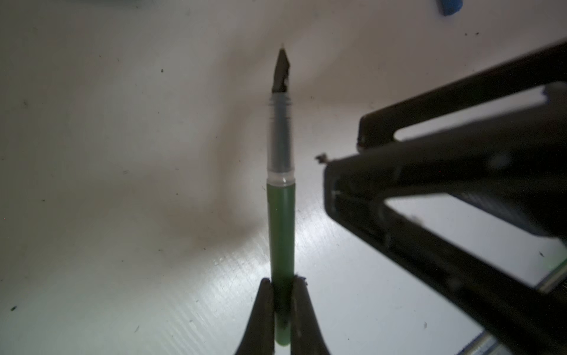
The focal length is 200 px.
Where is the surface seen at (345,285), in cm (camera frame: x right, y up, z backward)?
(4.8, -7.7, -15.1)

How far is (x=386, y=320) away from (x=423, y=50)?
0.198 meters

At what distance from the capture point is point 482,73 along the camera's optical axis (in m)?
0.064

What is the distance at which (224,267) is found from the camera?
0.430ft

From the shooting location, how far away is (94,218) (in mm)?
112

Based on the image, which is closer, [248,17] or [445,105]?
[445,105]

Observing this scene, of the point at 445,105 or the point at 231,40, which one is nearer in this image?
the point at 445,105

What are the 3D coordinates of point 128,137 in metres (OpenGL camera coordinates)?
(-0.087, 0.021, -0.111)

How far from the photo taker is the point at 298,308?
0.239 ft

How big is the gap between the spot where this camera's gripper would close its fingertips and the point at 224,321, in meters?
0.070

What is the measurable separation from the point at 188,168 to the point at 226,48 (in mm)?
70

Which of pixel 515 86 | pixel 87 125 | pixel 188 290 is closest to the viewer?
pixel 515 86

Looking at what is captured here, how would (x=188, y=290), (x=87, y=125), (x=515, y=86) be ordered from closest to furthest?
(x=515, y=86) < (x=87, y=125) < (x=188, y=290)

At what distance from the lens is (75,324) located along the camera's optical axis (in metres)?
0.115

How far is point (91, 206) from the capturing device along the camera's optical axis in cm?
11.1

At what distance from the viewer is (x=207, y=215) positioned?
12.5cm

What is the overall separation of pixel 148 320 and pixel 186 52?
0.502ft

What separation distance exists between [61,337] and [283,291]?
0.454 ft

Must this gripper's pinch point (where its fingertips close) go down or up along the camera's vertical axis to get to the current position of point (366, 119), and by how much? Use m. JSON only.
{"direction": "up", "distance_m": 0.074}

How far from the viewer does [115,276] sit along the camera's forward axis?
11.7 centimetres

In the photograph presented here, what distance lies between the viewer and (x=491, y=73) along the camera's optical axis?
0.206ft

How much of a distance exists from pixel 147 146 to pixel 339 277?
15.2 centimetres

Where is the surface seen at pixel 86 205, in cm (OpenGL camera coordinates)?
(-11.0, -1.5, -11.0)

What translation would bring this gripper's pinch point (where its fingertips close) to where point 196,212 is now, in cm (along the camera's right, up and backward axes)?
(-5.3, 3.0, -2.9)

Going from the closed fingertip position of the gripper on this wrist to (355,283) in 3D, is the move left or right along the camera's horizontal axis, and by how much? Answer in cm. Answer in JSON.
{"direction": "right", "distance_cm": 5.6}

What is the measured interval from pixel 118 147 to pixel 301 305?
0.122 m

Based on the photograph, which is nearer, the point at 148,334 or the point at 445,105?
the point at 445,105
